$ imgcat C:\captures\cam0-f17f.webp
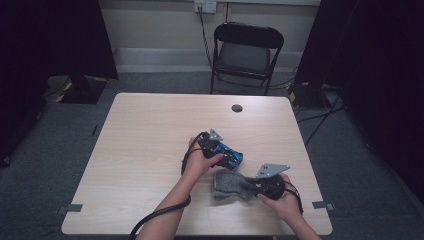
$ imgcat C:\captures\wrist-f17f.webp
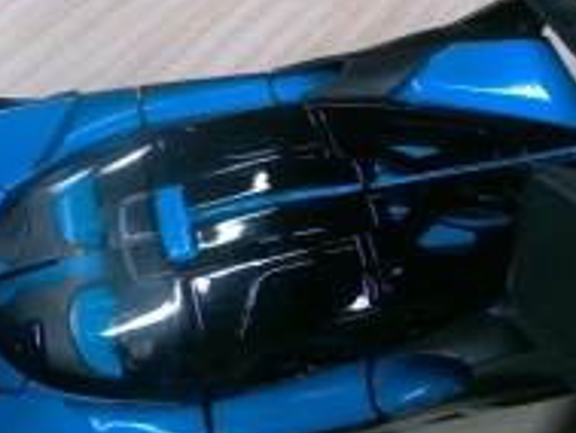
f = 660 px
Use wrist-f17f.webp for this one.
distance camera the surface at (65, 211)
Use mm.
Around 101 millimeters.
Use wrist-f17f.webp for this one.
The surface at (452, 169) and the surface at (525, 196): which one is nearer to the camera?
the surface at (525, 196)
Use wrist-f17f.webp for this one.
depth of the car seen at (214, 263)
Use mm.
Close to 93 millimeters.
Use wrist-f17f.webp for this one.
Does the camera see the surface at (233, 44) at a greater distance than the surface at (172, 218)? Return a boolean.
true
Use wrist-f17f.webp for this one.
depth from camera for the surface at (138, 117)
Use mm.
The surface at (138, 117) sits about 112 millimeters away.
